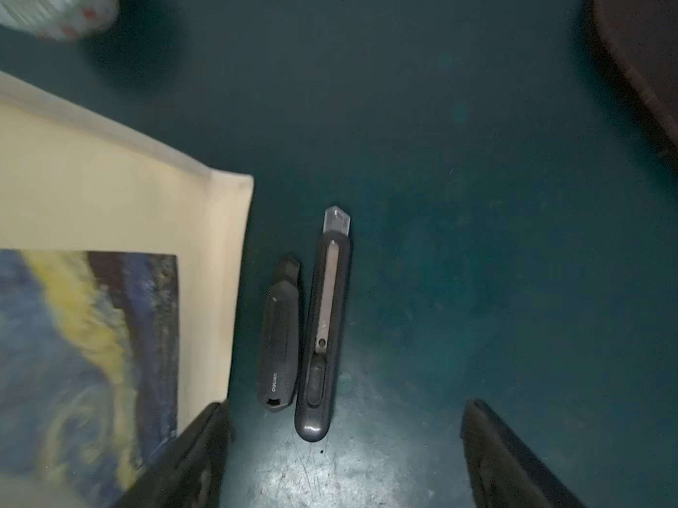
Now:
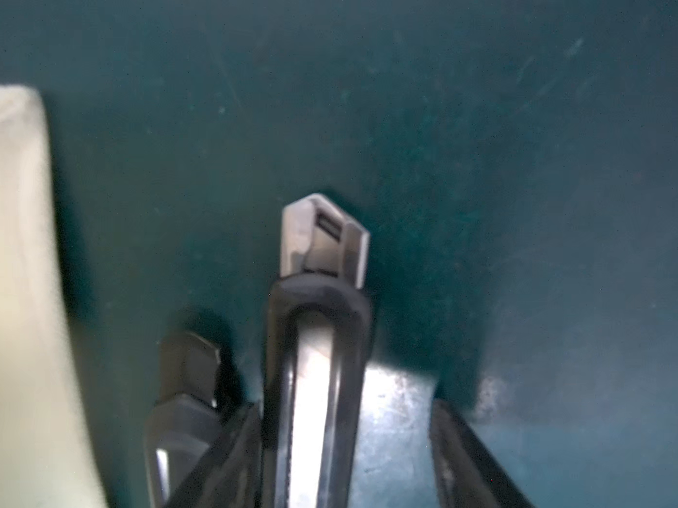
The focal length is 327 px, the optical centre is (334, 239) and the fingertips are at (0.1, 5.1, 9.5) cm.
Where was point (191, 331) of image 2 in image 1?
[286, 261]
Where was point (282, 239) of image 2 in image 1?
[324, 221]
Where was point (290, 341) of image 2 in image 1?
[325, 251]
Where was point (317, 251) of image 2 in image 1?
[335, 224]
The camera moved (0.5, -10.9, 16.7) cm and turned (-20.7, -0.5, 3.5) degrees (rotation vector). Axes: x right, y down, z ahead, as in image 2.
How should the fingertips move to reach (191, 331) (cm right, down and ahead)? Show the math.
In image 1: (286, 261)
Lens distortion: small
With the camera's turn undone = (286, 261) rotated by (20.7, 0.5, -3.5) degrees = (285, 143)
Parallax in y = 143 − 331 = -188 px
Pixels from centre = 143 − 239 = -96 px
Depth = (focal length × move down − pixels from centre × move ahead) ÷ parallax = (327 × (-10.9) − (-96) × 16.7) ÷ (-188) = (-3564.3 − (-1603.2)) ÷ (-188) = -1961.1 ÷ (-188) = 10.4 cm
Right of the camera ≈ -4.6 cm
Down from the camera ≈ 2.7 cm
From the fingertips = (right, down, depth) − fingertips = (-4.6, 2.7, 10.4) − (0.1, 5.1, 9.5) = (-4.7, -2.4, 0.9) cm
Between the fingers? no
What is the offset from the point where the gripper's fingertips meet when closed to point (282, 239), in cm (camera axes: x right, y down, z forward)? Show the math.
In image 1: (324, 221)
Lens distortion: small
With the camera's turn undone = (324, 221) rotated by (20.7, 0.5, -3.5) degrees = (321, 95)
Parallax in y = 95 − 239 = -144 px
Pixels from centre = 95 − 239 = -144 px
Depth = (focal length × move down − pixels from centre × move ahead) ÷ parallax = (327 × (-10.9) − (-144) × 16.7) ÷ (-144) = (-3564.3 − (-2404.8)) ÷ (-144) = -1159.5 ÷ (-144) = 8.1 cm
Right of the camera = (x − centre x) × depth ÷ focal length = (282 − 334) × 8.1 ÷ 327 = -1.3 cm
Down from the camera = (y − centre y) × depth ÷ focal length = (239 − 239) × 8.1 ÷ 327 = 0.0 cm
From the fingertips = (right, down, depth) − fingertips = (-1.3, 0.0, 8.1) − (0.1, 5.1, 9.5) = (-1.4, -5.1, -1.4) cm
Between the fingers? no
